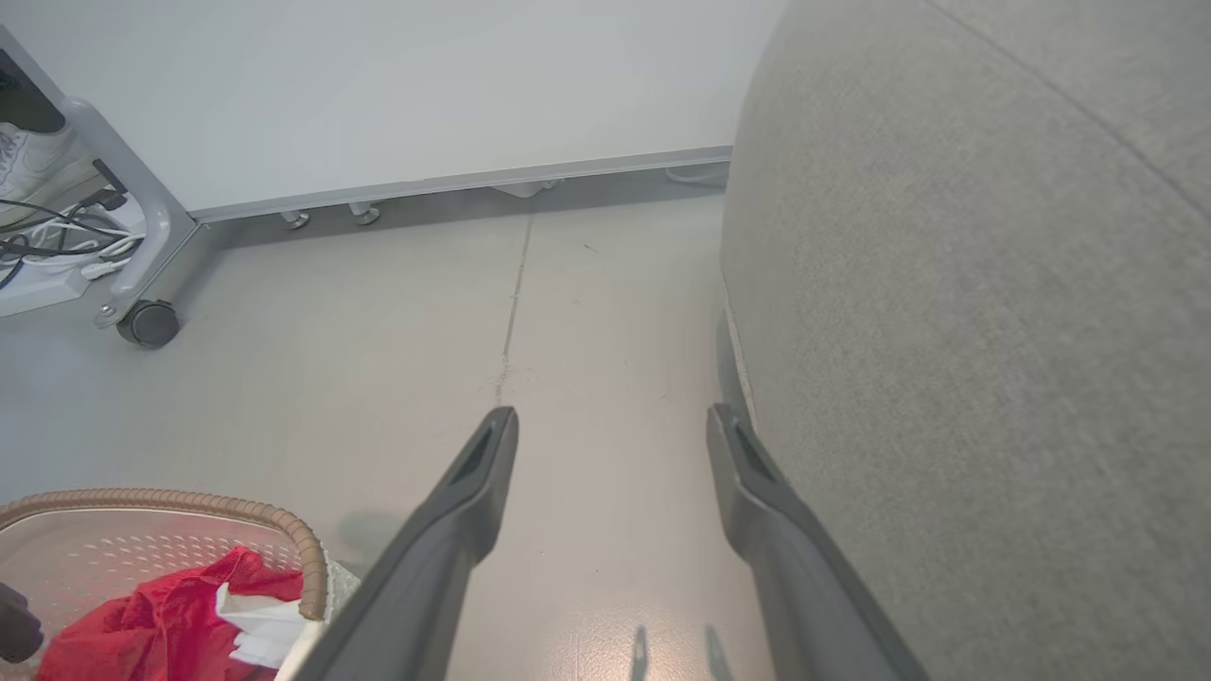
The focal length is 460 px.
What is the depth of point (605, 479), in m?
0.38
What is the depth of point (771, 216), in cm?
22.1
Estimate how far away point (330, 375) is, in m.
0.49
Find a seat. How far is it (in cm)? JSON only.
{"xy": [992, 331], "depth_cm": 10.0}
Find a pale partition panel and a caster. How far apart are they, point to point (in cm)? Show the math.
Pale partition panel: pixel (377, 94), depth: about 49.8 cm
Caster: pixel (149, 323), depth: about 53.8 cm
Difference in the image plane: about 38.8 cm
Depth difference = 53.8 - 49.8 = 4.0 cm
Straight-line distance = sqrt(difference in the image plane^2 + depth difference^2) = sqrt(38.8^2 + 4.0^2) = 39.0 cm
